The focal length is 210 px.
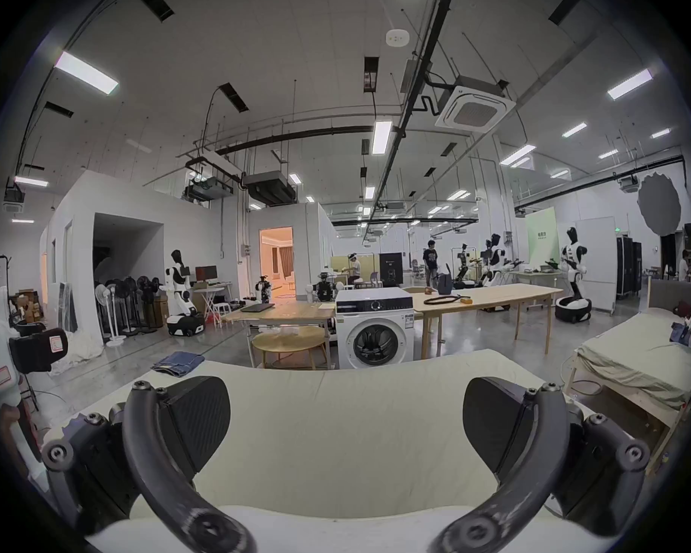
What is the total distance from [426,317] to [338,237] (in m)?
7.366

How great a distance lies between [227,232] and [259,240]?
43.01 inches

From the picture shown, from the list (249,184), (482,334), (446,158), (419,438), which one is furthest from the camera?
(446,158)

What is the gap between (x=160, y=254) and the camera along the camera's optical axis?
3765 millimetres

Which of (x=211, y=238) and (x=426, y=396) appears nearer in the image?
(x=426, y=396)

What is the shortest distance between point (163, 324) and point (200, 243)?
8.154ft

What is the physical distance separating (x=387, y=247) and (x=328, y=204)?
3.392 meters

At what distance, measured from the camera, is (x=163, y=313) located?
358.4cm

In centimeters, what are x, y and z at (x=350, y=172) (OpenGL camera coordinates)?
(21.6, 455.1, -868.2)

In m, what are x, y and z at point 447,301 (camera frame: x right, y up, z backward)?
(0.868, -0.216, -1.693)

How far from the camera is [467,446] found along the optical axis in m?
0.437

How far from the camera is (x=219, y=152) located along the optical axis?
3.544 m

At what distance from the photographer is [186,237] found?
14.732ft

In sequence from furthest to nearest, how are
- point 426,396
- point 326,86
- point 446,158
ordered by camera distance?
point 446,158, point 326,86, point 426,396

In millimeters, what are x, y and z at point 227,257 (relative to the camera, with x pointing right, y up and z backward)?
(-3519, 570, -5768)

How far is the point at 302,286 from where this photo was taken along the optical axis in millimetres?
6495

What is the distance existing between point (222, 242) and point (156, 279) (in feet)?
8.844

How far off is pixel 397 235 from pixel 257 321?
25.297 ft

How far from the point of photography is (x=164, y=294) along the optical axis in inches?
150.01

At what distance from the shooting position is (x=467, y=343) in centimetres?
249.8

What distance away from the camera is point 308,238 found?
21.115 feet

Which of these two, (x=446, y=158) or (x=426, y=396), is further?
(x=446, y=158)
